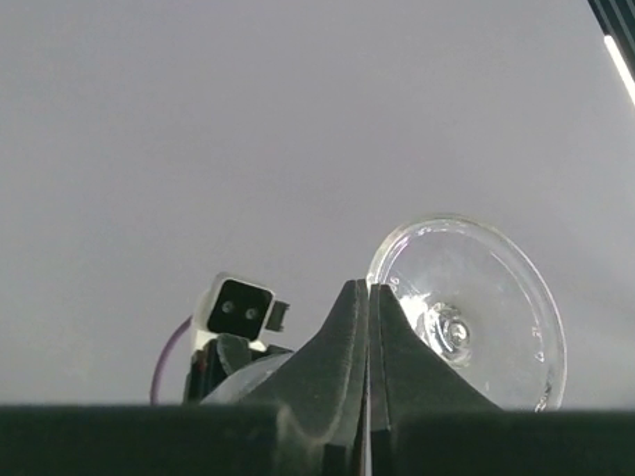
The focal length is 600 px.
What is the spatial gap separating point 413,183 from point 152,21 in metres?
0.366

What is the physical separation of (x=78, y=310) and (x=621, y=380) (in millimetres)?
703

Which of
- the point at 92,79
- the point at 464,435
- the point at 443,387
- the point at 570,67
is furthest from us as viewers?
the point at 92,79

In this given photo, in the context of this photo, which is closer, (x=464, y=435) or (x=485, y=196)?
(x=464, y=435)

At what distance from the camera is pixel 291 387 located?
8.5 centimetres

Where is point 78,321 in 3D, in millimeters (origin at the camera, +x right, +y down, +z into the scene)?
(-298, 105, 791)

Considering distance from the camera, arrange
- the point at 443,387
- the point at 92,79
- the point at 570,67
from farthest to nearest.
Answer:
the point at 92,79, the point at 570,67, the point at 443,387

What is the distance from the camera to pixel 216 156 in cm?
74.0

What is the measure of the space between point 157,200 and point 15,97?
207mm

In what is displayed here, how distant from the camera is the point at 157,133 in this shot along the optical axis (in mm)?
743

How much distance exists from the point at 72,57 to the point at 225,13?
0.628ft

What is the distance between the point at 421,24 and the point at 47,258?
1.779 feet

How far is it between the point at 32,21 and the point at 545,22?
0.609 m

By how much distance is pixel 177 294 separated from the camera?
2.540 ft

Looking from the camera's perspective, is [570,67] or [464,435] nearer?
[464,435]

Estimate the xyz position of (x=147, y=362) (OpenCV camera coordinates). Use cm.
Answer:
(-21.3, 15.9, 79.3)

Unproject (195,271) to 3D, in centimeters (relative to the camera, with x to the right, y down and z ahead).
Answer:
(-15.0, 4.1, 76.6)

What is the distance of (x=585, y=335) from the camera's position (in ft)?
2.417

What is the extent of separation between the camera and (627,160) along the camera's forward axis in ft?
2.281

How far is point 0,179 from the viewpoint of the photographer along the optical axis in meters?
0.769

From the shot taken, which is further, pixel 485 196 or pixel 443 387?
pixel 485 196

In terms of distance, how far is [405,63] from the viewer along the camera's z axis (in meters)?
0.700

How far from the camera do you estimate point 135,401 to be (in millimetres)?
803
